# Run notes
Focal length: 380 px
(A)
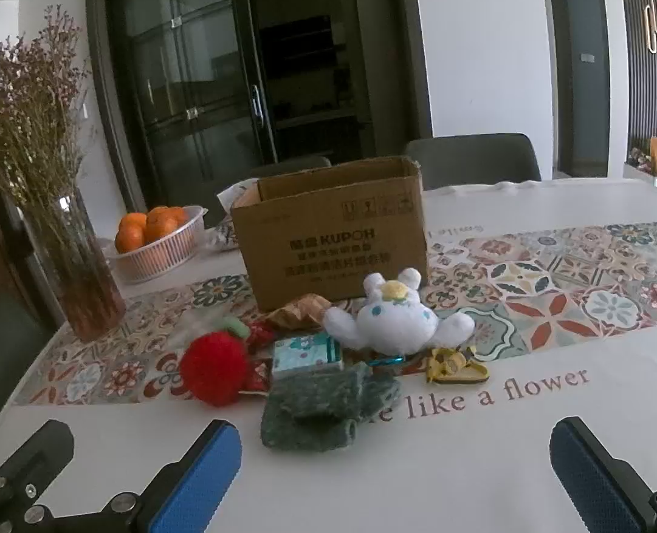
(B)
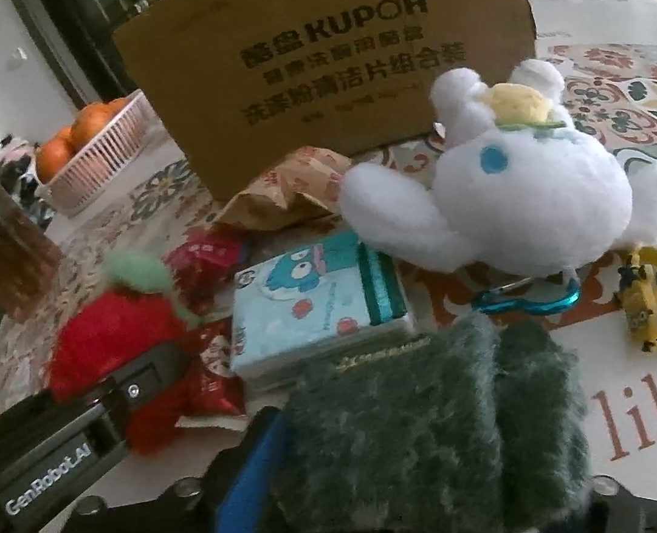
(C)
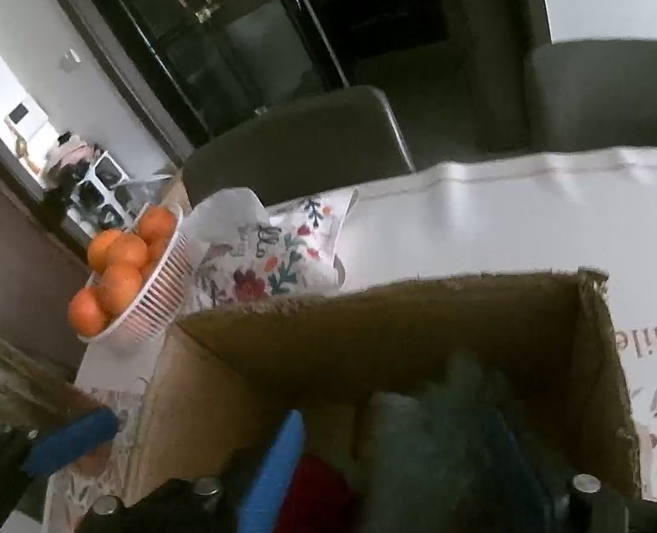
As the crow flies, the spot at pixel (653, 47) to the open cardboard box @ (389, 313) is 530 millimetres.
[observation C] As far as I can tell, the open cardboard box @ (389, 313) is 169 millimetres from the camera.
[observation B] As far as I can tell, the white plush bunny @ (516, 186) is 104 millimetres from the camera.
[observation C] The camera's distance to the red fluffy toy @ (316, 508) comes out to 196 millimetres.
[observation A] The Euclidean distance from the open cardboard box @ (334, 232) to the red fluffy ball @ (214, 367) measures 207 millimetres.
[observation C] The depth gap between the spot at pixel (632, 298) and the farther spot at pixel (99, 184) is 1268 millimetres.
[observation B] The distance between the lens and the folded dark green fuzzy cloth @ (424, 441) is 80 millimetres.
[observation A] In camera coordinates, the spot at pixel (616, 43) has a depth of 1830 millimetres.
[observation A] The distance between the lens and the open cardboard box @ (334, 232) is 445 millimetres.
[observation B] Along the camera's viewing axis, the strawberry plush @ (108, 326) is 132 millimetres out.
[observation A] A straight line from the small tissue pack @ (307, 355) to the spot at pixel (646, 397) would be 339 millimetres long.
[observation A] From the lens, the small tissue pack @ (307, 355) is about 366 millimetres away.
